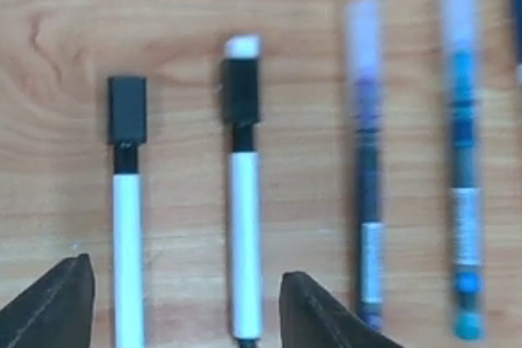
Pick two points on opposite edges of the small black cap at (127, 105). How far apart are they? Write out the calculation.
True size ≈ 2.3 cm
Edge pixels: (127, 77), (127, 144)
Size in the image = 144 − 77 = 67 px
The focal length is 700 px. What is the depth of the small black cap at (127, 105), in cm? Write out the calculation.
Distance from the camera = focal length × true size ÷ size in the image = 700 × 2.3 ÷ 67 = 24.0 cm
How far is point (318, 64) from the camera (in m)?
0.263
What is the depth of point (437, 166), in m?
0.273
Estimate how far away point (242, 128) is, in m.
0.247
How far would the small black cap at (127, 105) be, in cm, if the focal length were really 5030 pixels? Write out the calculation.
Distance from the camera = focal length × true size ÷ size in the image = 5030 × 2.3 ÷ 67 = 172.7 cm
